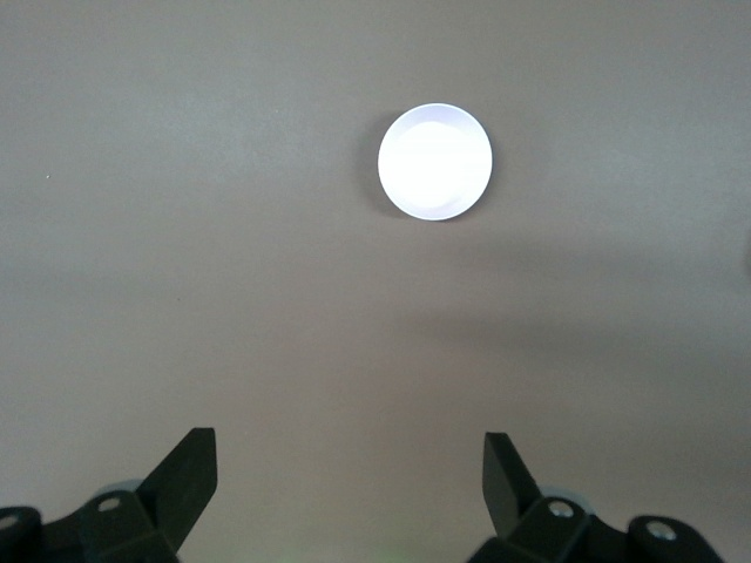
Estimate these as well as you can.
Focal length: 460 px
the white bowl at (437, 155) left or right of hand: Right
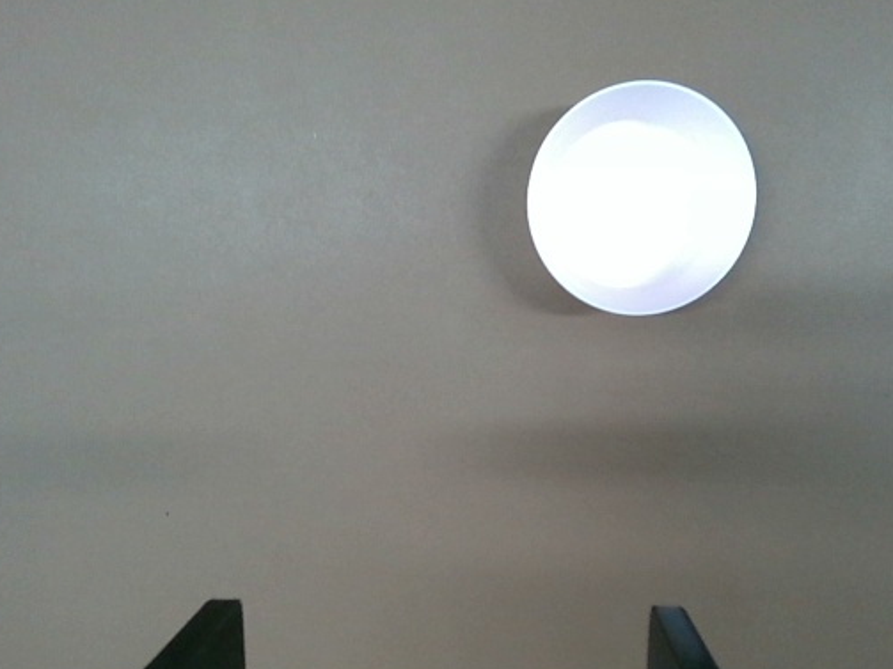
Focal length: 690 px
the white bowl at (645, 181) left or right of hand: Right
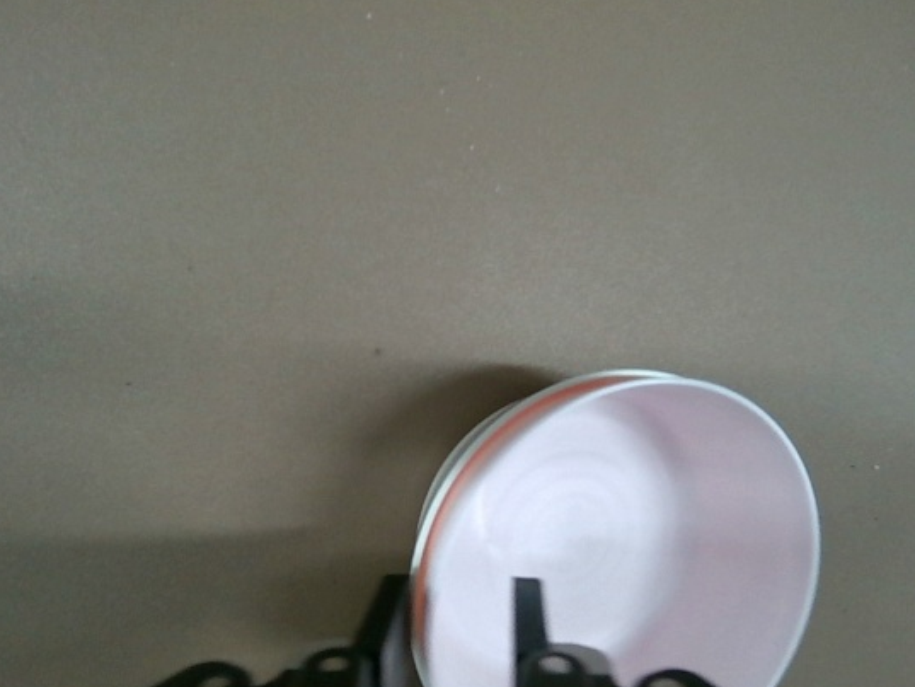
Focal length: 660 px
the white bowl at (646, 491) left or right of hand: Right
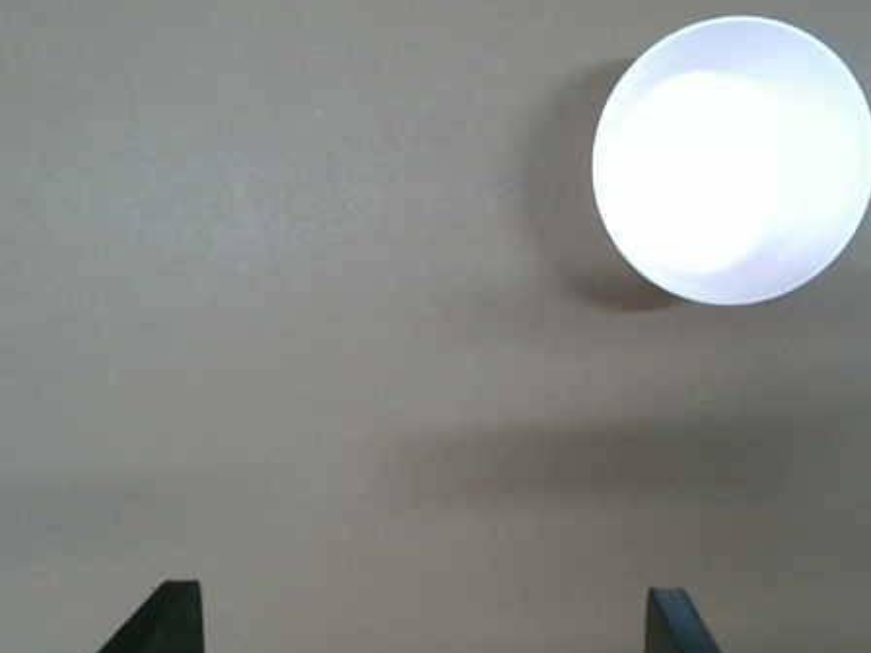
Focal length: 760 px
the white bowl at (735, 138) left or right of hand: Right
